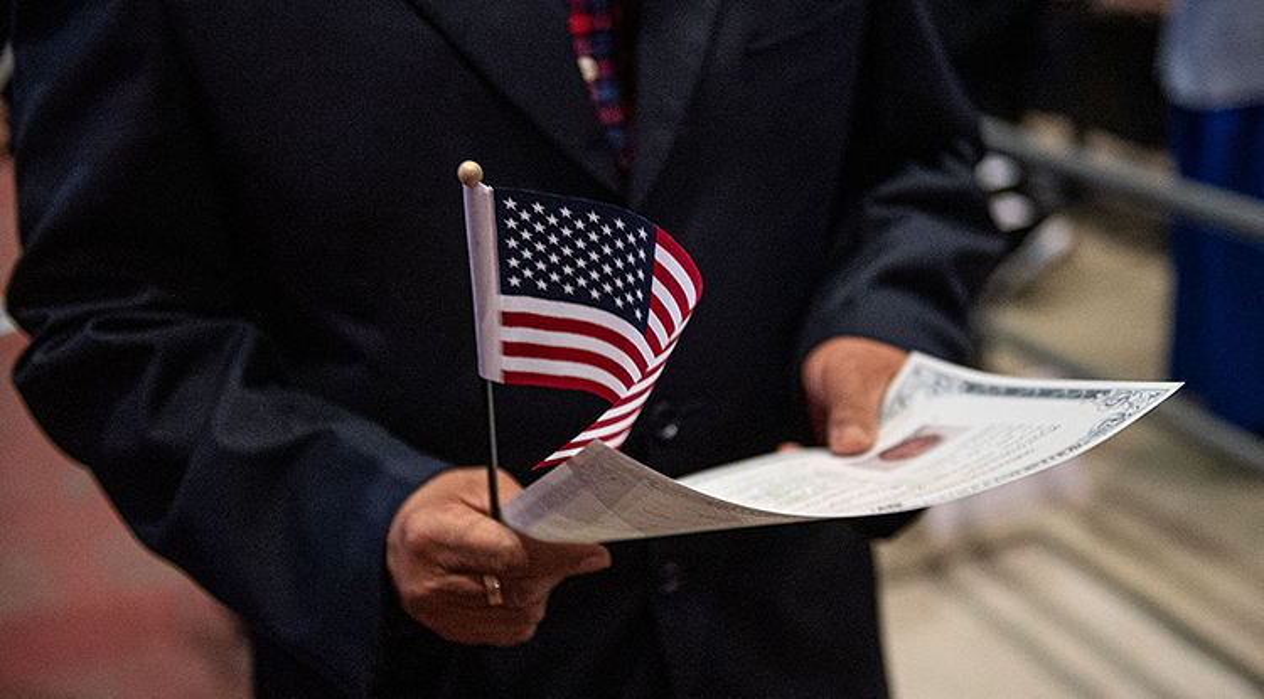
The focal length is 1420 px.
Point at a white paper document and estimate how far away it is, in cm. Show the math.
Location: (813, 485)
Edge pixels: (514, 526), (1177, 384)
Span in pixels = sqrt((1177 - 514)^2 + (526 - 384)^2) = 678 px
Real span: about 34.9 cm
Distance from the camera = focal length * real span / span in pixels = 1420 * 34.9 / 678 = 73.1 cm
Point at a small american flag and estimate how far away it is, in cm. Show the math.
Location: (575, 298)
Edge pixels: (481, 184), (649, 389)
Span in pixels = sqrt((649 - 481)^2 + (389 - 184)^2) = 265 px
Real span: about 12.4 cm
Distance from the camera = focal length * real span / span in pixels = 1420 * 12.4 / 265 = 66.4 cm
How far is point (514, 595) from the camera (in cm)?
73.0
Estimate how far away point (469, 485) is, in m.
0.766
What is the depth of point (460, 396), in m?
0.841
